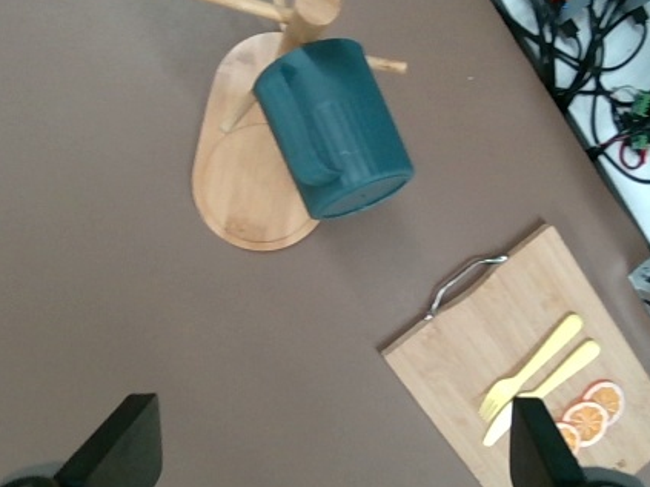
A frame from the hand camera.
Prompt: what's the in-plane offset to the cup at (334, 126) from the tool tip's line
Response: left by 1.3 cm and up by 9.2 cm

Prompt: Compute the distance along the gripper's forward axis from the finger tips to the cup at (334, 126).
Response: 20.1 cm

